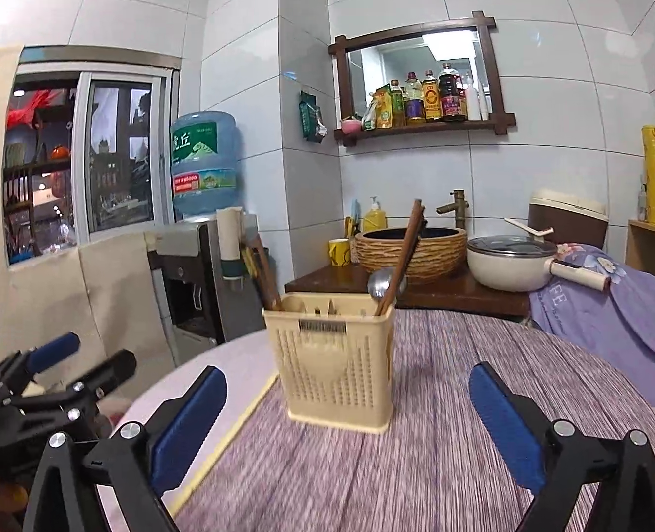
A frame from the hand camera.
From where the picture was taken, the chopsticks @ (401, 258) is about 12.9 inches away.
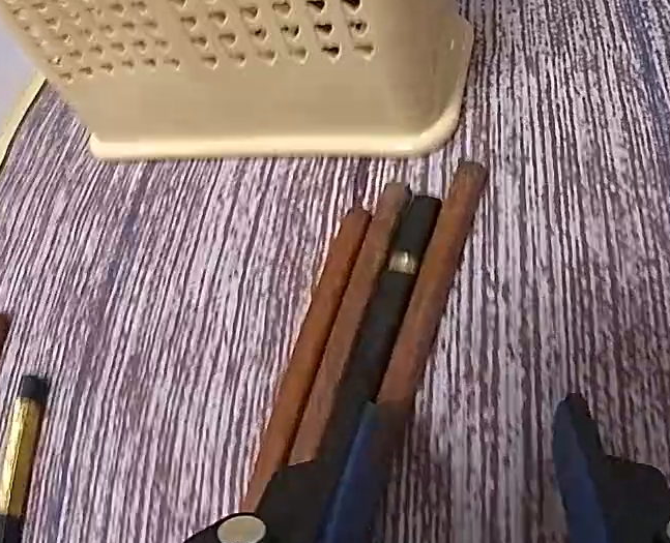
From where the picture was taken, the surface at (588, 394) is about 5.0 inches away.
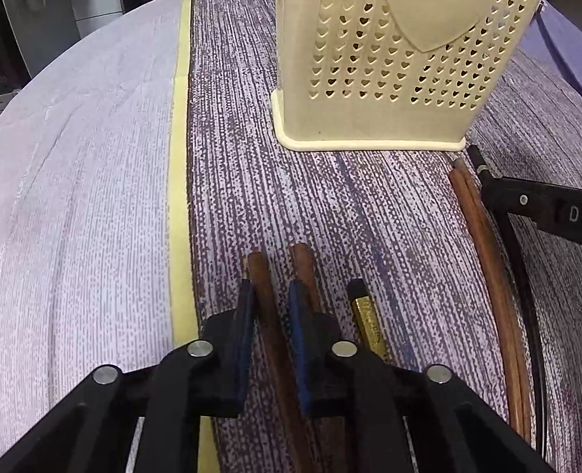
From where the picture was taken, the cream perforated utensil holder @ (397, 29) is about 4.4 inches away.
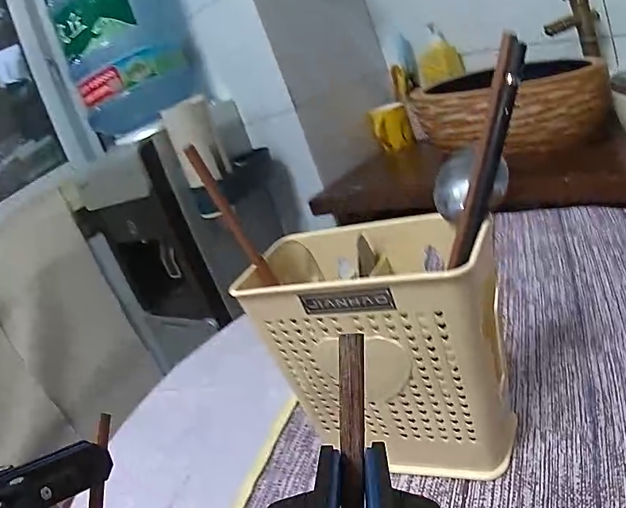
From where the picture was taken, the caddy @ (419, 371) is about 9.9 inches away.
